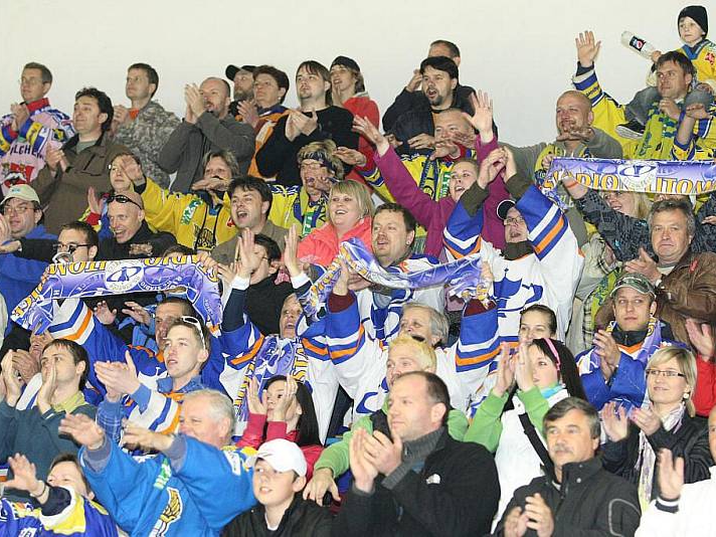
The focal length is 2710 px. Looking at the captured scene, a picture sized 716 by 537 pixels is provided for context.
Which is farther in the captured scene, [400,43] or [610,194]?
[400,43]

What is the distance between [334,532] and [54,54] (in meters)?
12.4

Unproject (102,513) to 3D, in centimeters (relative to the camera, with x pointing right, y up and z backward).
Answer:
(-100, -95, -1055)

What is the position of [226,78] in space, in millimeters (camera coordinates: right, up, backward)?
(-981, 1417, -20225)

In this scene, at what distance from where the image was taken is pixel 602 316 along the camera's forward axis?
12606mm

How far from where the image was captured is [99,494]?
33.2 feet

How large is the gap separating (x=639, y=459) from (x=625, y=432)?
0.28 metres

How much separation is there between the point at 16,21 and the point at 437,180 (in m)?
7.00

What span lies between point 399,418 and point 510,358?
3.11 ft

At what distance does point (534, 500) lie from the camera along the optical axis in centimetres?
927

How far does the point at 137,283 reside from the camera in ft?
45.0

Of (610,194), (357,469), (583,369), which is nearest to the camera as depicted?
(357,469)

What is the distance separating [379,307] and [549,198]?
3.27ft

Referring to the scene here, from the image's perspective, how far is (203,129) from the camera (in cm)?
1699

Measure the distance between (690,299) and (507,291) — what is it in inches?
41.5

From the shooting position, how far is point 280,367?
1277 centimetres

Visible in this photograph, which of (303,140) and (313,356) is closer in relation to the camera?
(313,356)

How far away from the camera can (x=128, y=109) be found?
18826mm

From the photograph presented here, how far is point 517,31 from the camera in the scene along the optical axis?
1881cm

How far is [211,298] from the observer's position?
1340cm

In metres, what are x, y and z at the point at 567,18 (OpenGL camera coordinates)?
(1.44, 1.71, -18.56)

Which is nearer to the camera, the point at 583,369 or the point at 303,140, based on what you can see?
the point at 583,369

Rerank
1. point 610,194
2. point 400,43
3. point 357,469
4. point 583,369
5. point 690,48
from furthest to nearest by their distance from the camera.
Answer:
point 400,43 → point 690,48 → point 610,194 → point 583,369 → point 357,469
